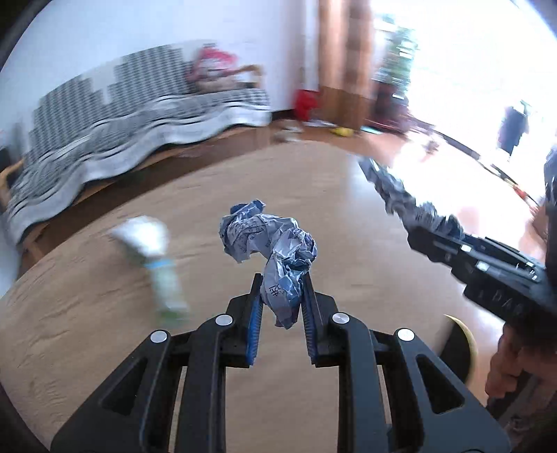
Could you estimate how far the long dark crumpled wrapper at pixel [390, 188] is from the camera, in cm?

15.6 centimetres.

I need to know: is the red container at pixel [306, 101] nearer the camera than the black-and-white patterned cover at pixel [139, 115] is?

No

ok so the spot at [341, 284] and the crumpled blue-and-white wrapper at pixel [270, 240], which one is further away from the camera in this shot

The spot at [341, 284] is further.

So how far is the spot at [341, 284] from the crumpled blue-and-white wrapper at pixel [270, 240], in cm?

I get 17.2 centimetres.

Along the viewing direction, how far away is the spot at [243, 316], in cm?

The depth is 8.1 centimetres.

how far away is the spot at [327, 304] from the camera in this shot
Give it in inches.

Its depth is about 3.5 inches.

